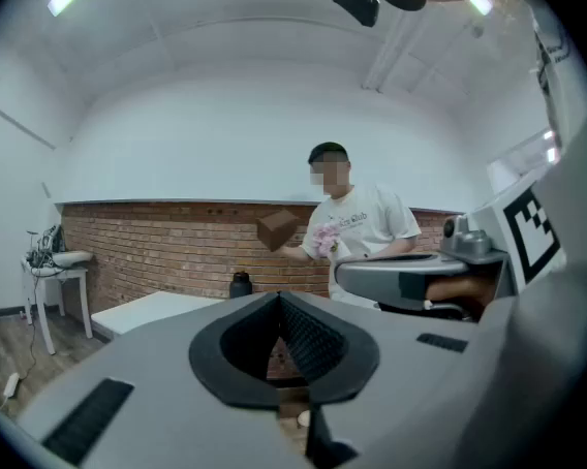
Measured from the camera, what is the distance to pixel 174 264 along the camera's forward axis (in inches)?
37.05

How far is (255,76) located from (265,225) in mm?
1461

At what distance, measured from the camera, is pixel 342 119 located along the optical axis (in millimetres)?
1057

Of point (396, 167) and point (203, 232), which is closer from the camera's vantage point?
point (203, 232)

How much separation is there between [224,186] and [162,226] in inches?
24.02

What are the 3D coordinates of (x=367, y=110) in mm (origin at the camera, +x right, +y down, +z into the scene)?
(708, -1116, 1113)

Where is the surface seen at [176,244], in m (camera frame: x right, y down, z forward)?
(-0.847, 0.088, 0.956)

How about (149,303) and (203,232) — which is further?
(203,232)

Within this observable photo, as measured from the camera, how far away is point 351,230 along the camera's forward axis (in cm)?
72.3

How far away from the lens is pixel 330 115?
1.043 metres

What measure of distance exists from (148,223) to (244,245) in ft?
2.681

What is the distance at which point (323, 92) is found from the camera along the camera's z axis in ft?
3.469

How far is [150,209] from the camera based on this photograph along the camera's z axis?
36.78 inches

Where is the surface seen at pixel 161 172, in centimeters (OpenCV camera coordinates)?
(-94.1, -43.5, 83.5)

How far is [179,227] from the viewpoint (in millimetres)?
969

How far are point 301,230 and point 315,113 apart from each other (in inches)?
37.15

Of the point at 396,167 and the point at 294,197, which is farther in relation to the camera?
the point at 396,167

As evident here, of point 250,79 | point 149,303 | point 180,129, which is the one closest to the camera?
point 149,303

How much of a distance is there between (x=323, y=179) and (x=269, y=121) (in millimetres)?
681

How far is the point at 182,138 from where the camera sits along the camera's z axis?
866 mm

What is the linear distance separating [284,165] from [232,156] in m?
0.365

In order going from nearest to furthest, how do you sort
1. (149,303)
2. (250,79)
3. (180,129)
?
1. (149,303)
2. (180,129)
3. (250,79)

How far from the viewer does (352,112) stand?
1082mm
